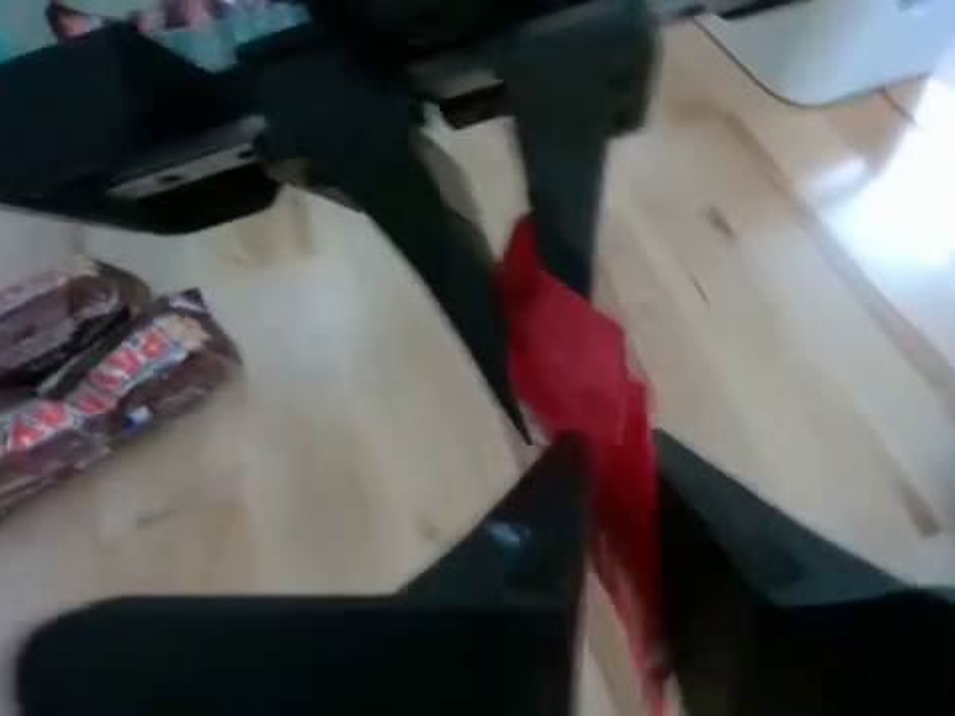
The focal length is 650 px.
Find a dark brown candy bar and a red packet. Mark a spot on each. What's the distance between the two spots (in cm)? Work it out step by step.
Dark brown candy bar: pixel (12, 450), depth ≈ 19.2 cm
Red packet: pixel (577, 386), depth ≈ 10.7 cm
Gap in the image plane ≈ 16.9 cm
Depth gap = 19.2 - 10.7 = 8.5 cm
Total distance = √(gap in the image plane² + depth gap²) = √(16.9² + 8.5²) = 18.9 cm
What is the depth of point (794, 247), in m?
0.291
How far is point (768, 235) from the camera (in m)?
0.294
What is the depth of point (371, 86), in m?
0.120
